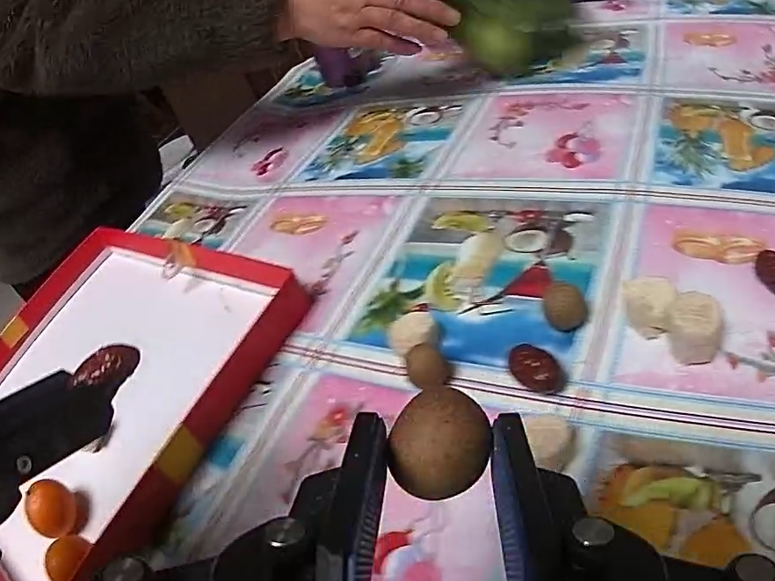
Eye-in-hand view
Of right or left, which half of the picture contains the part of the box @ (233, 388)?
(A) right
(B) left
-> B
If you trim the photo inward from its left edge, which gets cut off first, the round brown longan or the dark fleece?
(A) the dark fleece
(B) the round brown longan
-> A
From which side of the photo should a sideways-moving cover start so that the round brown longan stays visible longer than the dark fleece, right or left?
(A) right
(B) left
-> B
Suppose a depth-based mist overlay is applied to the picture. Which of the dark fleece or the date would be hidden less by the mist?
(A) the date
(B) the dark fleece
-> A
